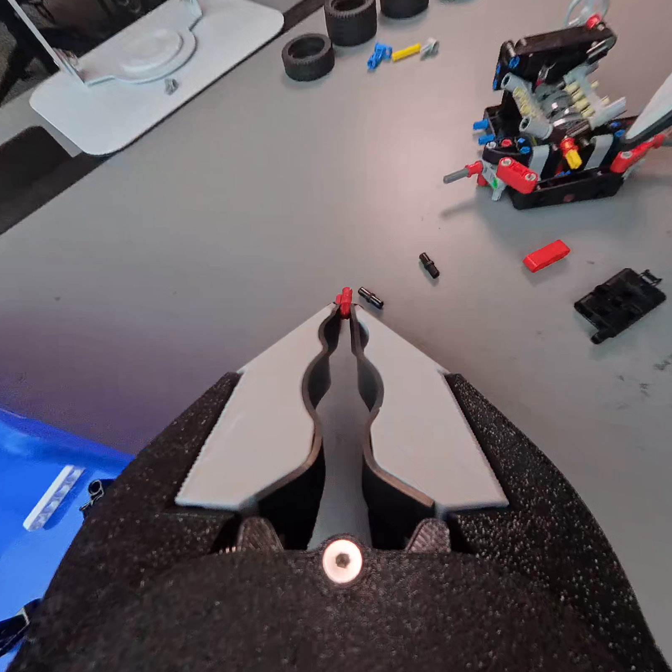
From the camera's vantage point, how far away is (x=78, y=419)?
7.63 inches

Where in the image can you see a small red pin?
(344, 300)

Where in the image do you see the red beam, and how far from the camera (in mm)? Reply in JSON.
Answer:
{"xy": [546, 255], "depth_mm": 175}

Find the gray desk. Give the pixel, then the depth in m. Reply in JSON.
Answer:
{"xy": [209, 225], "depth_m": 0.239}

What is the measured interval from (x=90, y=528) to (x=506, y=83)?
271 mm

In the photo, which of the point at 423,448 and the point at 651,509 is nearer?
the point at 423,448

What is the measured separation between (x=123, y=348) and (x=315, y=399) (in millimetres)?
164

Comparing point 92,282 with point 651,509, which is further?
point 92,282

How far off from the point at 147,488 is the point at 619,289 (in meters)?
0.21

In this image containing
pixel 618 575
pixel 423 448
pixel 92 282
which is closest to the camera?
pixel 618 575

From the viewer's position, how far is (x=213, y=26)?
0.35 m

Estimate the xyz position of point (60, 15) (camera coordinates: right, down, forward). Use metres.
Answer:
(-1.486, -1.730, 1.955)

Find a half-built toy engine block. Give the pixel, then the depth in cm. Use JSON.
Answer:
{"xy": [553, 125], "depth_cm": 18.2}

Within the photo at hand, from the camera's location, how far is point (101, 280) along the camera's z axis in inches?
9.30

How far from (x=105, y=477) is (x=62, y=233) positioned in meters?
0.19

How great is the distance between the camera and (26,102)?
1.176 ft

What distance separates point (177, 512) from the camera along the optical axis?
6.3 cm

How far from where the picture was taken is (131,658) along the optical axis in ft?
0.14

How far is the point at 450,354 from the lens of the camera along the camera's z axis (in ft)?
0.56

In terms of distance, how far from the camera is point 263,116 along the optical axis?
0.28m

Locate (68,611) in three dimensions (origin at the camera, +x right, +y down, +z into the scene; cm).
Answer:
(-3.9, 4.0, 5.0)
